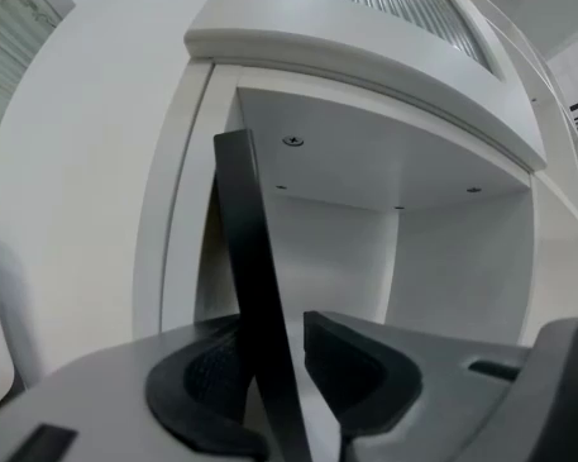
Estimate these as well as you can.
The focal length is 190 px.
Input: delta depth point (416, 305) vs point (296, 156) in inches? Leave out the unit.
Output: 3.9
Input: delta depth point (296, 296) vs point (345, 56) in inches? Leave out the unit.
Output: 9.8
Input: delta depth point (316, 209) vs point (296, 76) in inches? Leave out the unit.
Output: 9.6
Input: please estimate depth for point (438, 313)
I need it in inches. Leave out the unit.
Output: 8.1
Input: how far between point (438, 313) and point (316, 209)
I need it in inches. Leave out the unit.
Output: 9.4
